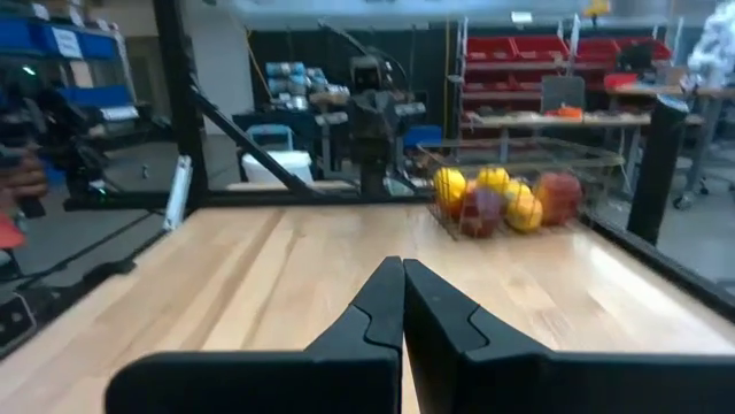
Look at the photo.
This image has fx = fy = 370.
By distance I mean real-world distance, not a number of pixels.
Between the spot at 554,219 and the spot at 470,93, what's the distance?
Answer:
3.94 m
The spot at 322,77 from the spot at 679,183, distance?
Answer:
3.39 m
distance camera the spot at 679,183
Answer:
3.29 m
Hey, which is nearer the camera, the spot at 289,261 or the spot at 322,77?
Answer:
the spot at 289,261
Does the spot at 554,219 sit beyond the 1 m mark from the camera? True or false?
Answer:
false
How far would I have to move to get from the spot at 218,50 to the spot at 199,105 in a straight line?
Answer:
4.83 m
